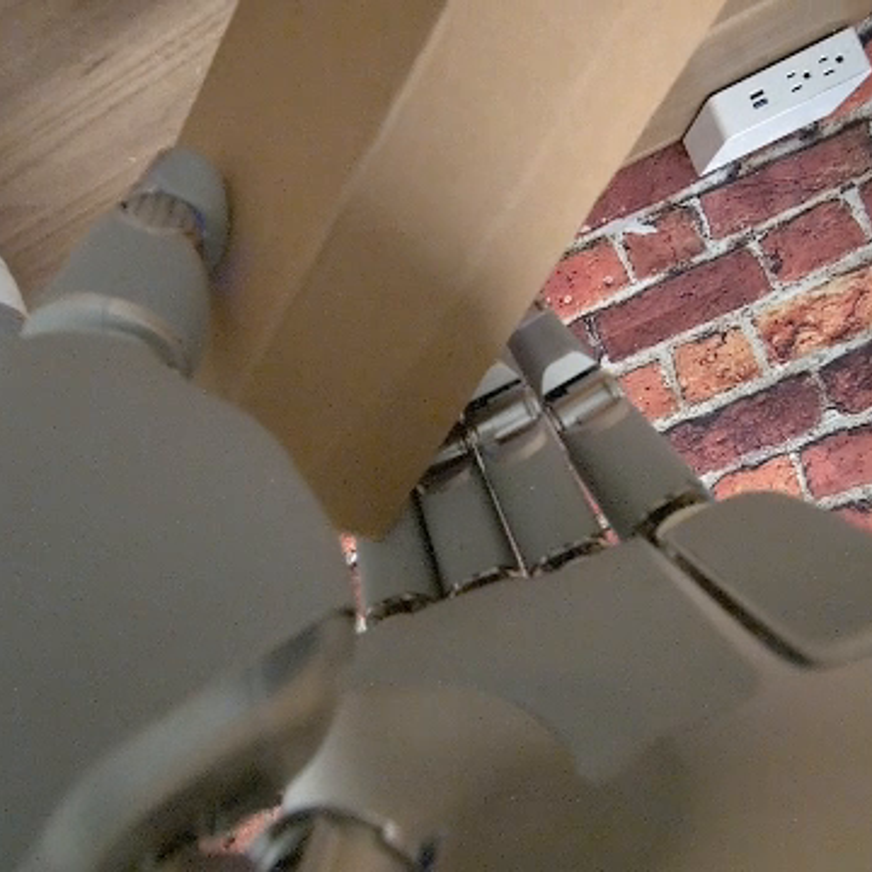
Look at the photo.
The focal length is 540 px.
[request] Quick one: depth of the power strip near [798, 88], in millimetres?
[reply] approximately 509 mm
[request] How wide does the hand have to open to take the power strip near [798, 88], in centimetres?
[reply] approximately 6.4 cm
